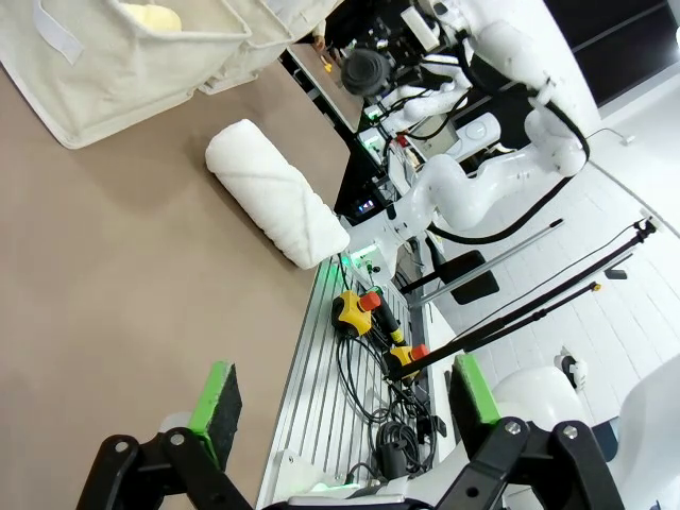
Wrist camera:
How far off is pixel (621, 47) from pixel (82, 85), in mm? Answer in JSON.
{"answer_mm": 4911}

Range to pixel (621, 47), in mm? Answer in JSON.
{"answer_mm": 3001}

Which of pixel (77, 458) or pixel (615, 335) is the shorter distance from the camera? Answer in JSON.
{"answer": "pixel (77, 458)"}

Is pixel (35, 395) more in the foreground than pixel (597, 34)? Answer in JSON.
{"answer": true}

